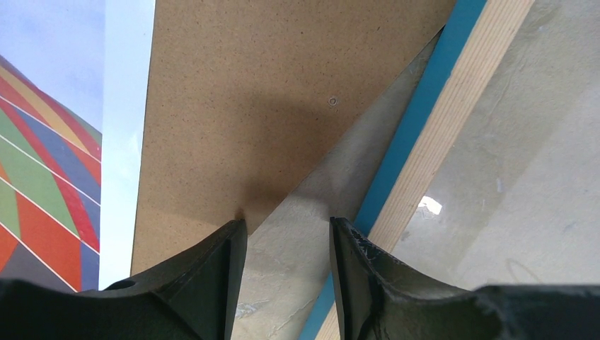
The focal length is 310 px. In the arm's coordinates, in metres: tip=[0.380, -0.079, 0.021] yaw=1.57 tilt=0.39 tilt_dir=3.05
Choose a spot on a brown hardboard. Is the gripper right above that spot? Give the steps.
Brown hardboard: at (255, 60)
Spot straight below the gripper: (288, 216)
Gap right in the image ~ -0.011 m
Gap up in the image ~ 0.075 m
Image right, in the arm's axes = (cos(yaw), sin(yaw)) = (cos(1.57), sin(1.57)) = (0.001, 1.000)
Image up, in the arm's axes = (-sin(yaw), cos(yaw)) = (-1.000, 0.001)
Move = gap right * image right + gap up * image up = -0.011 * (0.001, 1.000) + 0.075 * (-1.000, 0.001) = (-0.075, -0.011) m
Goal = tip + move = (0.380, -0.079) + (-0.075, -0.011) = (0.305, -0.090) m
Length of the move = sqrt((-0.075)**2 + (-0.011)**2) = 0.076 m
Lined up (within 0.02 m)? 0.076 >= 0.02, so no
